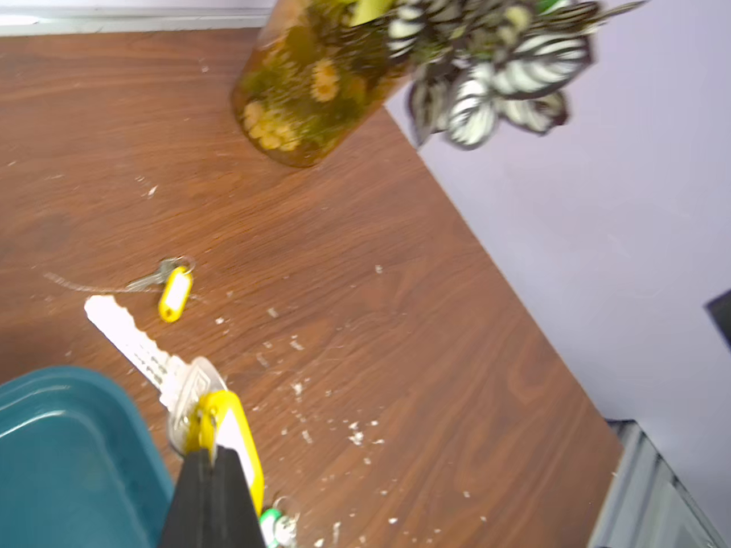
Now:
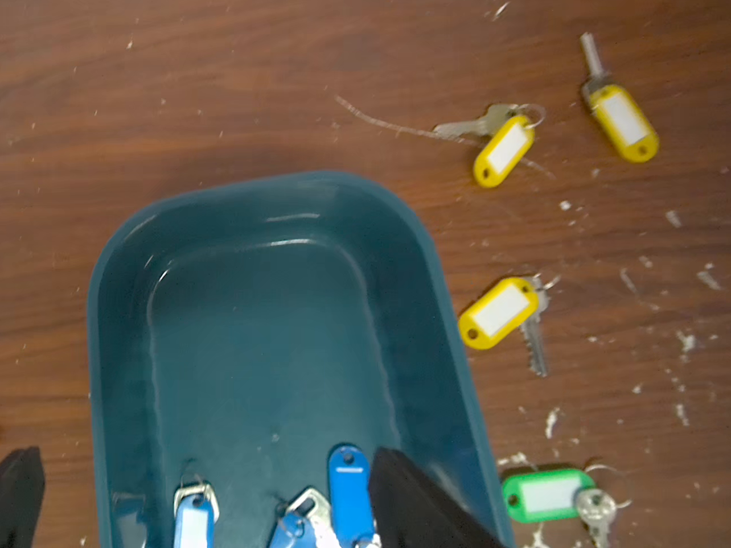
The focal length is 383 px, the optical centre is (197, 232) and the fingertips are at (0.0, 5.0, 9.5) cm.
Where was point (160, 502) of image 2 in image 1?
out of view
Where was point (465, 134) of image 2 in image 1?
[149, 285]
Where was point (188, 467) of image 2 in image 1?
out of view
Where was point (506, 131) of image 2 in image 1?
[173, 278]
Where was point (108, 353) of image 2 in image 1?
out of view
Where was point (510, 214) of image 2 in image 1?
[190, 337]
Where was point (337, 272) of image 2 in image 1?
[75, 435]
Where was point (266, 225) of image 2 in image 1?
out of view
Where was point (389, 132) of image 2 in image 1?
[94, 295]
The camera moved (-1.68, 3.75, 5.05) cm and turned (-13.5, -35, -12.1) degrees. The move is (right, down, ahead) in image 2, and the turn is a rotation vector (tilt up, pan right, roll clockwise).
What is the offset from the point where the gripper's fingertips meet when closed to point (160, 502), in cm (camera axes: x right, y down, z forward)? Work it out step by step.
Match in image 1: out of view, so can't triangulate
Depth ≈ 21.7 cm
Right of the camera ≈ -2.1 cm
Down from the camera ≈ 14.3 cm
From the fingertips = (right, down, depth) − fingertips = (-2.1, 14.3, 21.7) − (0.0, 5.0, 9.5) = (-2.1, 9.3, 12.2) cm
Between the fingers? no
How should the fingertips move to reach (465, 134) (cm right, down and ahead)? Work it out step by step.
Match in image 1: (149, 285)
Lens distortion: small, but non-square pixels can throw off triangulation
Depth ≈ 24.9 cm
Right of the camera ≈ 17.4 cm
Down from the camera ≈ -6.0 cm
From the fingertips = (right, down, depth) − fingertips = (17.4, -6.0, 24.9) − (0.0, 5.0, 9.5) = (17.4, -11.0, 15.4) cm
Between the fingers? no
